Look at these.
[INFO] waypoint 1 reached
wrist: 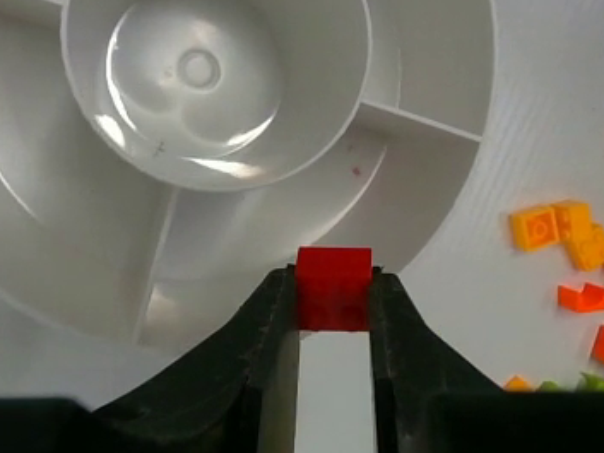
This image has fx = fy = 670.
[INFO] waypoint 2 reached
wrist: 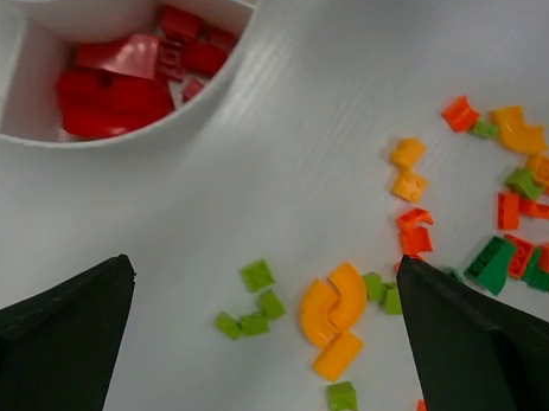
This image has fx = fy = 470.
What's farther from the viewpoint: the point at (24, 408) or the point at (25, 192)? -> point at (25, 192)
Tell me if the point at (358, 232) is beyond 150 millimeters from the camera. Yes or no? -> yes
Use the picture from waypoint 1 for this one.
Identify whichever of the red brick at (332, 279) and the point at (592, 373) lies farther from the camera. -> point at (592, 373)
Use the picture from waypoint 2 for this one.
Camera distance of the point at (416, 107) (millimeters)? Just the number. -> 276
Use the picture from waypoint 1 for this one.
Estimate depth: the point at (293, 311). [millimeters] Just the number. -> 127
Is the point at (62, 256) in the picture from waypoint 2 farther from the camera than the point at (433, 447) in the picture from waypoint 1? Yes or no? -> yes
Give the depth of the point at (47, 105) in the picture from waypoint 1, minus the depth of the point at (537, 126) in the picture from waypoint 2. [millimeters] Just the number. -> -66
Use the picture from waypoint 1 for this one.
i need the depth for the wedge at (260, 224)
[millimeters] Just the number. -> 250
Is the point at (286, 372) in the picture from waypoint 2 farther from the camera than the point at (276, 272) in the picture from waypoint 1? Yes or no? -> yes
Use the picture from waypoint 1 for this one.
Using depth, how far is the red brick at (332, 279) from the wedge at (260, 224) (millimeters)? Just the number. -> 112
